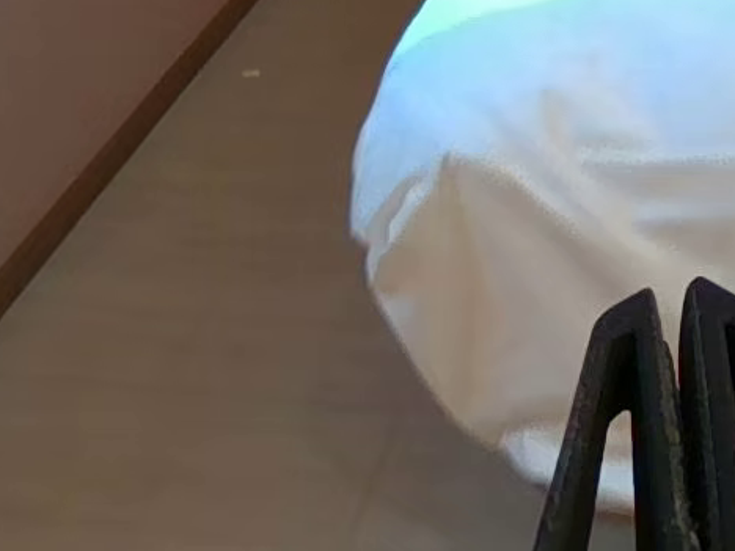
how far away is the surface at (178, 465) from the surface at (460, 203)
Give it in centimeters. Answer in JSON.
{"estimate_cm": 67.3}
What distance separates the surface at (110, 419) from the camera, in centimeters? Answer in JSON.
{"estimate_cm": 123.8}
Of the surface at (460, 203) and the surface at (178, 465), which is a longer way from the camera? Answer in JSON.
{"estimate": "surface at (178, 465)"}
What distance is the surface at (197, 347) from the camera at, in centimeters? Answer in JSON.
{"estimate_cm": 129.9}
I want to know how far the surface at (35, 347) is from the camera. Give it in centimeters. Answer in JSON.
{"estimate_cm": 135.7}
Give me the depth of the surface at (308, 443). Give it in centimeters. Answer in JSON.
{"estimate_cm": 115.2}
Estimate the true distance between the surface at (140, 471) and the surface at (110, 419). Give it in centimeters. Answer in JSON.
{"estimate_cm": 9.4}
